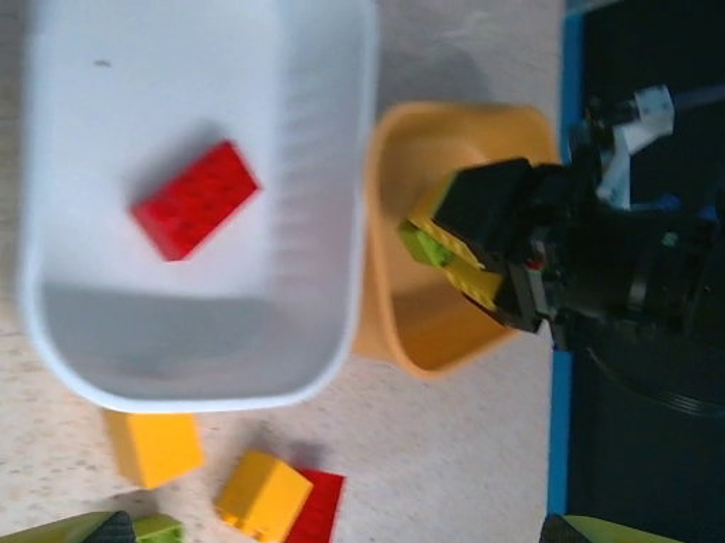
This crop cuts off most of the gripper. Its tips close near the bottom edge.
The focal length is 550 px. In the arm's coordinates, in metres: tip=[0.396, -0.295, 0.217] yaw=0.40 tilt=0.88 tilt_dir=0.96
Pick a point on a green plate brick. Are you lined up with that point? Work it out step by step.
Green plate brick: pixel (156, 532)
Where the gripper would land if it went straight down: (1, 401)
Error right in the image ≈ 0.059 m
Error up in the image ≈ -0.067 m
Image right, in the arm's axes = (cos(yaw), sin(yaw)) = (cos(0.40), sin(0.40)) = (0.921, 0.389)
Image up, in the arm's axes = (-sin(yaw), cos(yaw)) = (-0.389, 0.921)
Move = error right × image right + error up × image up = 0.059 × (0.921, 0.389) + (-0.067) × (-0.389, 0.921) = (0.080, -0.039) m
Goal = tip + move = (0.396, -0.295) + (0.080, -0.039) = (0.476, -0.334) m
Length of the move = √(0.080² + (-0.039)²) = 0.089 m
Lined up (within 0.02 m)? 0.089 ≥ 0.02, so no
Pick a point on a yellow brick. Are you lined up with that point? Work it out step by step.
Yellow brick: pixel (156, 445)
Where the gripper would land if it went straight down: (1, 401)
Error right in the image ≈ 0.055 m
Error up in the image ≈ -0.023 m
Image right, in the arm's axes = (cos(yaw), sin(yaw)) = (cos(0.40), sin(0.40)) = (0.921, 0.389)
Image up, in the arm's axes = (-sin(yaw), cos(yaw)) = (-0.389, 0.921)
Move = error right × image right + error up × image up = 0.055 × (0.921, 0.389) + (-0.023) × (-0.389, 0.921) = (0.060, 0.000) m
Goal = tip + move = (0.396, -0.295) + (0.060, 0.000) = (0.456, -0.295) m
Length of the move = √(0.060² + 0.000²) = 0.060 m
Lined up (within 0.02 m)? 0.060 ≥ 0.02, so no
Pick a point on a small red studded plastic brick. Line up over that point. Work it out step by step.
Small red studded plastic brick: pixel (189, 209)
Where the gripper would land if it went straight down: (1, 401)
Error right in the image ≈ 0.079 m
Error up in the image ≈ 0.089 m
Image right, in the arm's axes = (cos(yaw), sin(yaw)) = (cos(0.40), sin(0.40)) = (0.921, 0.389)
Image up, in the arm's axes = (-sin(yaw), cos(yaw)) = (-0.389, 0.921)
Move = error right × image right + error up × image up = 0.079 × (0.921, 0.389) + 0.089 × (-0.389, 0.921) = (0.038, 0.113) m
Goal = tip + move = (0.396, -0.295) + (0.038, 0.113) = (0.434, -0.182) m
Length of the move = √(0.038² + 0.113²) = 0.119 m
Lined up before the move (within 0.02 m)? 0.119 ≥ 0.02, so no
